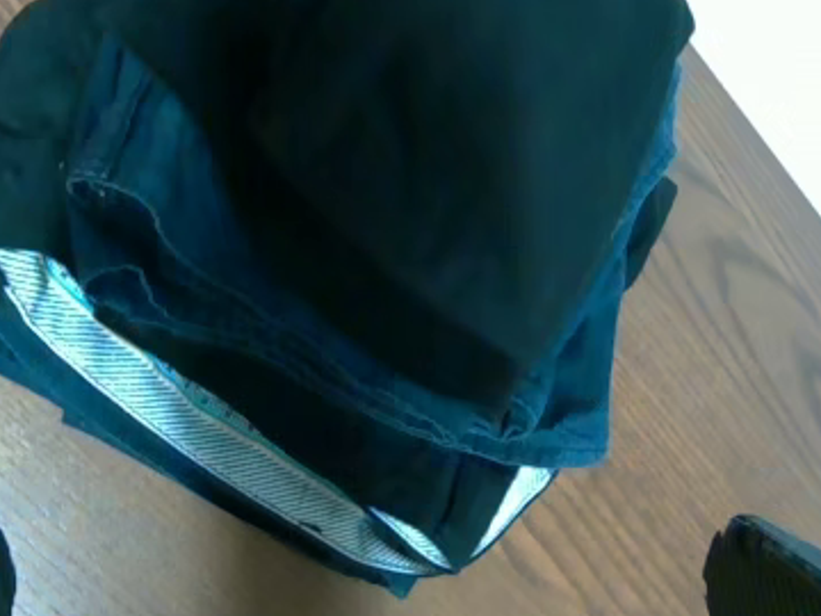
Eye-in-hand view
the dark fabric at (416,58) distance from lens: 23.8 centimeters
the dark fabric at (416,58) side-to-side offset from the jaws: 1.7 centimeters right
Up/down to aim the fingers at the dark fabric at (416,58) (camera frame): up
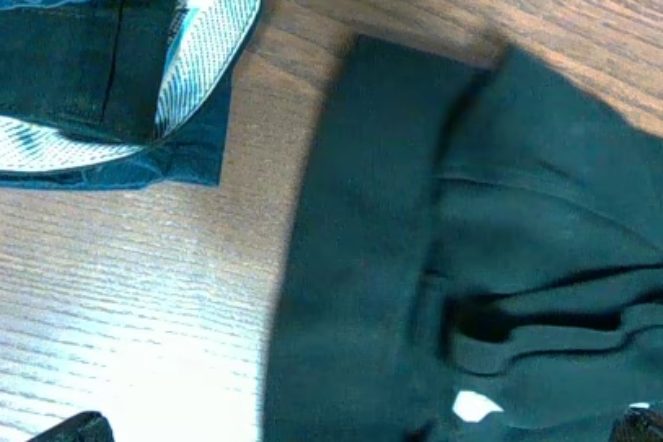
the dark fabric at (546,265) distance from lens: 27.1 centimeters
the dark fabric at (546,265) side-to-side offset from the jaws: 9.4 centimeters right
